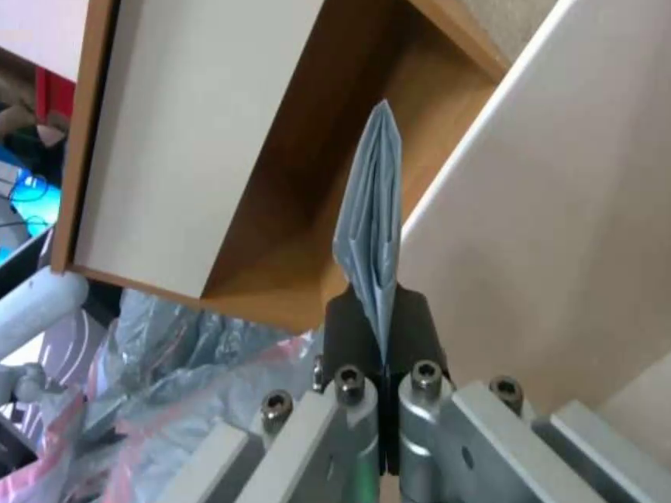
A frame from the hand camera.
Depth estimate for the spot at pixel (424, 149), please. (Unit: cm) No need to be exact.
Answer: 51 centimeters.
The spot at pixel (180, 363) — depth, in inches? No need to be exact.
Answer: 34 inches.
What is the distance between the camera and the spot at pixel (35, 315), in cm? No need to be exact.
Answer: 127 centimeters.
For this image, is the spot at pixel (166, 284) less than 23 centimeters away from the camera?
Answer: No.
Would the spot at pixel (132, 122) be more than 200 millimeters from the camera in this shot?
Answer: Yes.
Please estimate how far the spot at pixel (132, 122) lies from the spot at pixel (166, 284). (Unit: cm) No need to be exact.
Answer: 18 centimeters.
